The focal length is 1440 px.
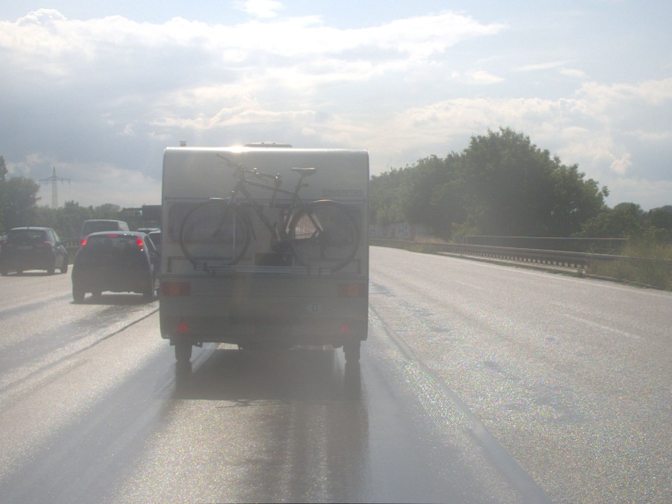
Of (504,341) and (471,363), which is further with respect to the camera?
(504,341)

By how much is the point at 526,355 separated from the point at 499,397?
4.84 metres

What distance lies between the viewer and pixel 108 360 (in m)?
16.6

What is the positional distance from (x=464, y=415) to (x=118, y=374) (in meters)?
4.57

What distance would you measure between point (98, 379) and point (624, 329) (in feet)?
35.1

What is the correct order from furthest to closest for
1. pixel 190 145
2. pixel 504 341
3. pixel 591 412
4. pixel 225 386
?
pixel 504 341 > pixel 190 145 > pixel 225 386 > pixel 591 412

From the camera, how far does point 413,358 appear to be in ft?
56.1

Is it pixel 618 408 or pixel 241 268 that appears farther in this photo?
pixel 241 268

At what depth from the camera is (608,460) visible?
959 centimetres

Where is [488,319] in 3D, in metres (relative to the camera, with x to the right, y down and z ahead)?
(2.64, 1.16, 25.08)

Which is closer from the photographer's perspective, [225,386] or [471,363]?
[225,386]

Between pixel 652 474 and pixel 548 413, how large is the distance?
3.49m

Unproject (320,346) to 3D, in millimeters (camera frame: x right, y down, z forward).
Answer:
(-160, 980, 14992)

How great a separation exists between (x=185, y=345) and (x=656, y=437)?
18.5ft

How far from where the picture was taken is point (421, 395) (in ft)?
44.1

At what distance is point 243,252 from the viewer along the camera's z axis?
47.2ft

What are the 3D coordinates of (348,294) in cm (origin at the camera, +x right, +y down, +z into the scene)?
(12, 42, 1439)

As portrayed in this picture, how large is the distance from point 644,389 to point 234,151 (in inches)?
185

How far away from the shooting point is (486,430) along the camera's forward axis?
36.0 feet

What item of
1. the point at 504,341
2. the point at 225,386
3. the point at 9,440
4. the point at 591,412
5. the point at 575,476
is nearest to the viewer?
the point at 575,476

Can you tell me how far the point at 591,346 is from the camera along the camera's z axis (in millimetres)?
19077

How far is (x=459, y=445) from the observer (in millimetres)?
10238

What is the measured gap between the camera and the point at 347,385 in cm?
1444
